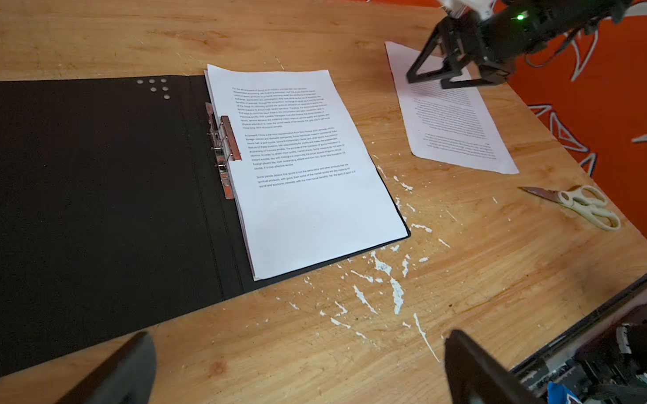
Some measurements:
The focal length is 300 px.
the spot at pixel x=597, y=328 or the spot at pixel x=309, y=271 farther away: the spot at pixel x=597, y=328
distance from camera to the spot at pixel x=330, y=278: 352 millimetres
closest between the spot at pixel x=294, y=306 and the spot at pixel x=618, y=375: the spot at pixel x=294, y=306
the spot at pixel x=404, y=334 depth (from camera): 355 millimetres
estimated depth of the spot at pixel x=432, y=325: 371 millimetres
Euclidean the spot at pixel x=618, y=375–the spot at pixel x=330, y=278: 384 millimetres
